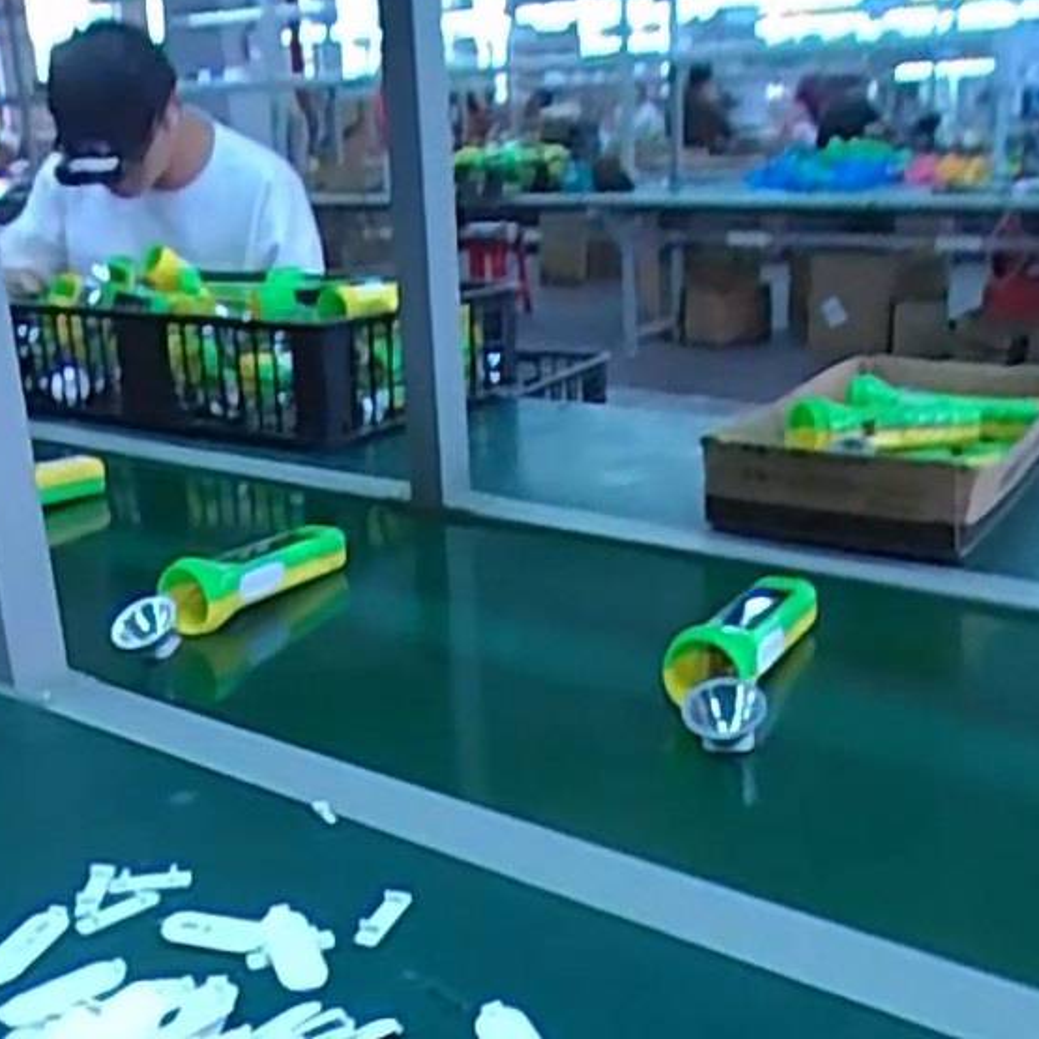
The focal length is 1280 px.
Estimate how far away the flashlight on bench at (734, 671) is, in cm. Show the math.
Opposite edges: (792, 576), (705, 751)
True span ~ 11.9 cm
Span in pixels = sqrt((792 - 705)**2 + (751 - 576)**2) = 195 px
Distance from the camera = focal length * true span / span in pixels = 1280 * 11.9 / 195 = 78.1 cm
